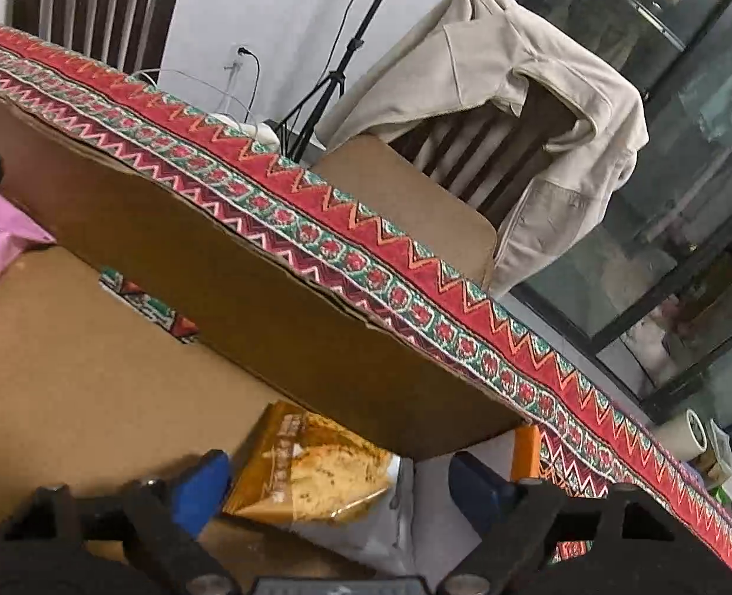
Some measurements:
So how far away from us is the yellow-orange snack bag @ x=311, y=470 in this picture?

approx. 151 millimetres

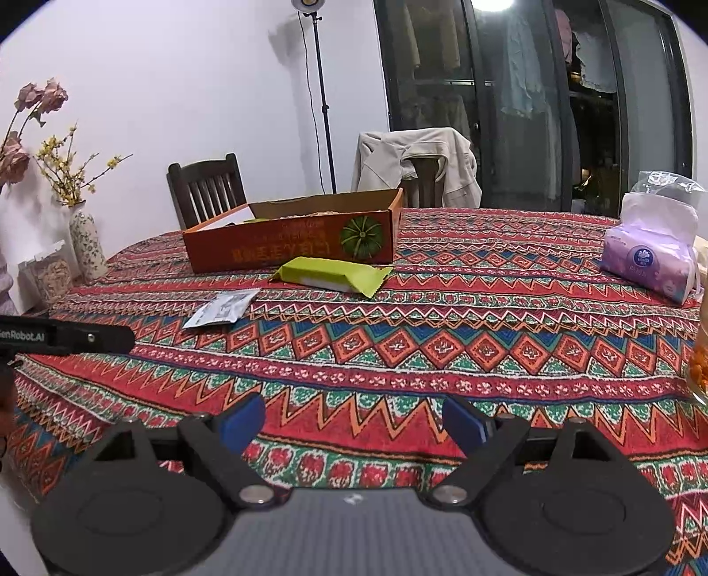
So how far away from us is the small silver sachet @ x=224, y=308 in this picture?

approx. 328 millimetres

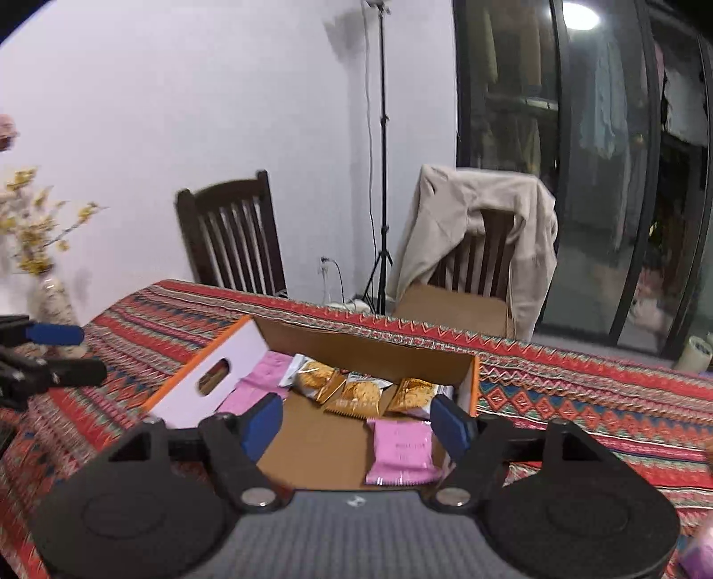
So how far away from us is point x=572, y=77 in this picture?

approx. 1208 millimetres

